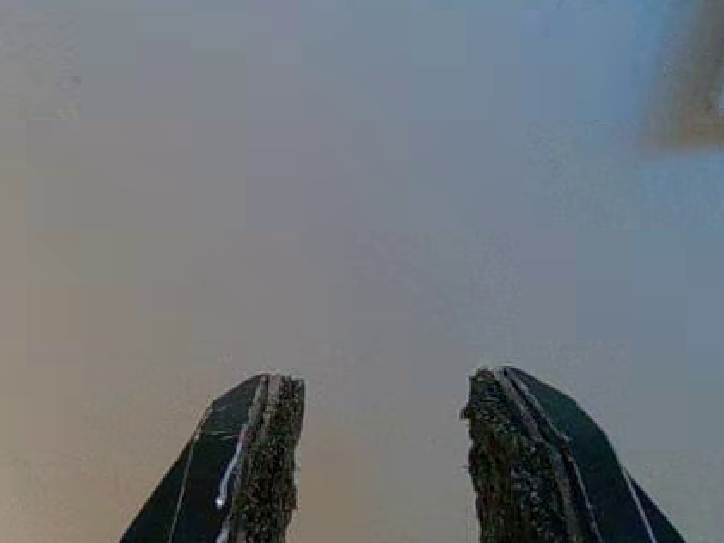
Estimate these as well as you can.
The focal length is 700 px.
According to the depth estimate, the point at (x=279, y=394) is 4 inches from the camera.
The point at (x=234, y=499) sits 3 inches from the camera.
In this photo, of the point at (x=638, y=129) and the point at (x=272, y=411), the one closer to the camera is the point at (x=272, y=411).
